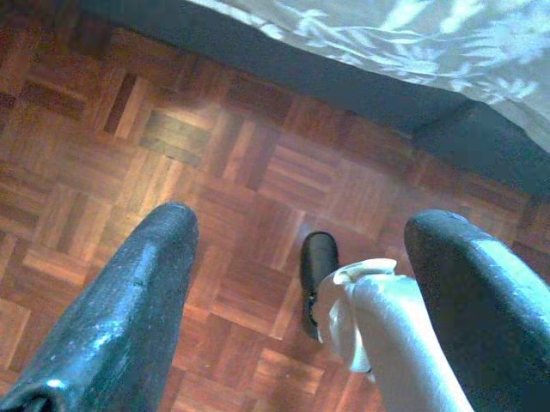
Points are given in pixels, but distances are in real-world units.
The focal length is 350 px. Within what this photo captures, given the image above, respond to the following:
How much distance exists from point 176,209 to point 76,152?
0.692m

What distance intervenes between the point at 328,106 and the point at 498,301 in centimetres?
64.6

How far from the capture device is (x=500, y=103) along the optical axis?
1.353 ft

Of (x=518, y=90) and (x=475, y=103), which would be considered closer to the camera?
(x=518, y=90)

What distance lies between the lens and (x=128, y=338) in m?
0.055

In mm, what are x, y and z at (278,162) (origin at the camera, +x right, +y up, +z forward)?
(1, 88, 674)

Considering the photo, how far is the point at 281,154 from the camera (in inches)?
26.51

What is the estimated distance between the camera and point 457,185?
678mm

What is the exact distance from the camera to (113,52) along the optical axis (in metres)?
0.668

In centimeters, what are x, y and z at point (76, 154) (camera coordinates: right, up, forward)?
(-39.7, 10.4, 66.8)

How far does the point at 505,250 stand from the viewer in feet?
0.233

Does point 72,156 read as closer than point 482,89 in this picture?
No

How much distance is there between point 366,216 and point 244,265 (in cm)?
25.8

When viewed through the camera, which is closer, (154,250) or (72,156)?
(154,250)

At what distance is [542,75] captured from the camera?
350 millimetres

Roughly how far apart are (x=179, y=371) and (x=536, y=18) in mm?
753

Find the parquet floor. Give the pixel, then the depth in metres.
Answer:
(215, 172), 0.672 metres

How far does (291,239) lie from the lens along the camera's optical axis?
67.4 cm
